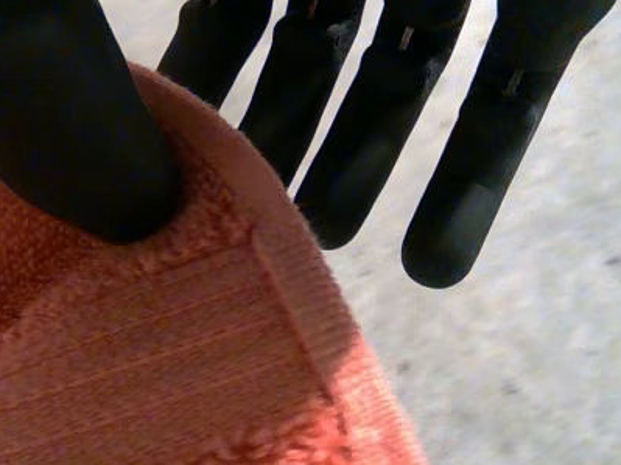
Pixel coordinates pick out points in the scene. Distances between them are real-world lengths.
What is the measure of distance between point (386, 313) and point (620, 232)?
11.04 inches

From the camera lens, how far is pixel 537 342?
0.638 metres

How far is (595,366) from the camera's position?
2.104 ft

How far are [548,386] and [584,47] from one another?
40.4 cm

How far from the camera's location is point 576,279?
2.190 feet

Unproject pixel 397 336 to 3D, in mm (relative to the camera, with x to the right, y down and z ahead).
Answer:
(84, 103, 611)

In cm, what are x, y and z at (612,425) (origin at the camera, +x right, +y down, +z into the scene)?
(29.7, 19.2, 62.6)

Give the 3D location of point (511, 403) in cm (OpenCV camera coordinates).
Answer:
(19.5, 16.8, 61.2)

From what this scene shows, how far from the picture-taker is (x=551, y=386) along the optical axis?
2.053 feet

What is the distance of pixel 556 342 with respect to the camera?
64.1 centimetres

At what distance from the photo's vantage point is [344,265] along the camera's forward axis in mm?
625

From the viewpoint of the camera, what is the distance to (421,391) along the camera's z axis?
0.598 metres

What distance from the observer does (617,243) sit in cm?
69.0

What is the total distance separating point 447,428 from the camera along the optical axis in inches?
23.31

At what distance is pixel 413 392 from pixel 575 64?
0.435 m

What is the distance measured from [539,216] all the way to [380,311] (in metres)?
0.209
